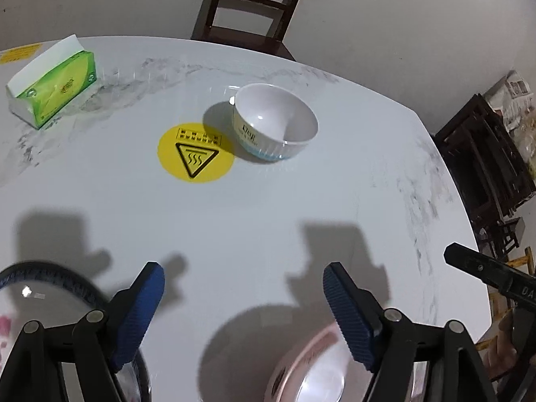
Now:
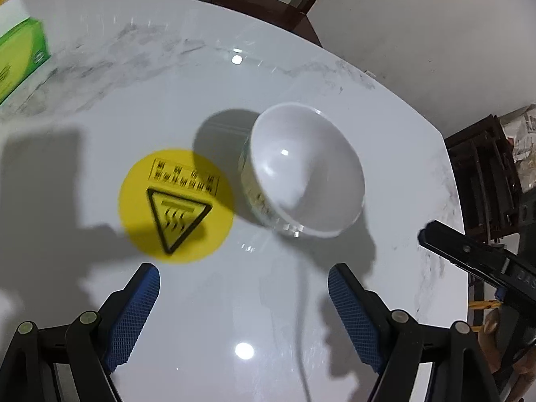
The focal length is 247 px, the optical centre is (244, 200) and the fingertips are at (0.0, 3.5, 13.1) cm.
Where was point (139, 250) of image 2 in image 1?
[172, 176]
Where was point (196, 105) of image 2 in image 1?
[201, 100]
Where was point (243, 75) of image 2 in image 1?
[231, 82]
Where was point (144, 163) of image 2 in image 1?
[172, 131]
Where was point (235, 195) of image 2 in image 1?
[234, 145]
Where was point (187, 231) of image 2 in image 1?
[203, 164]
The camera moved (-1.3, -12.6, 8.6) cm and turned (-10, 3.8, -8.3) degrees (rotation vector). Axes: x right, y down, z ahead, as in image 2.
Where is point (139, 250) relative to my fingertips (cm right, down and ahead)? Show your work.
Match in image 1: (172, 176)
Lens distortion: small
Corrected for the turn = (172, 176) rotated by (10, -3.8, 8.3) degrees = (159, 118)
Shift in y = 118 - 250 = -132 px
Pixels from centre = 118 - 200 = -82 px
Depth = (focal length * move down - pixels from centre * move ahead) / shift = (247 * (-12.6) - (-82) * 8.6) / (-132) = (-3112.2 - (-705.2)) / (-132) = -2407 / (-132) = 18.2 cm
Right of the camera ≈ -8.4 cm
Down from the camera ≈ 4.1 cm
Offset = (right, down, depth) - fingertips = (-8.4, 4.1, 18.2) - (0.0, 3.5, 13.1) = (-8.4, 0.6, 5.1) cm
Between the fingers? no
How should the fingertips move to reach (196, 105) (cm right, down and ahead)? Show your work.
Match in image 1: (201, 100)
Lens distortion: too large to triangulate
Depth ≈ 22.9 cm
Right of the camera ≈ -4.8 cm
Down from the camera ≈ -9.3 cm
Offset = (right, down, depth) - fingertips = (-4.8, -9.3, 22.9) - (0.0, 3.5, 13.1) = (-4.8, -12.8, 9.8) cm
Between the fingers? no
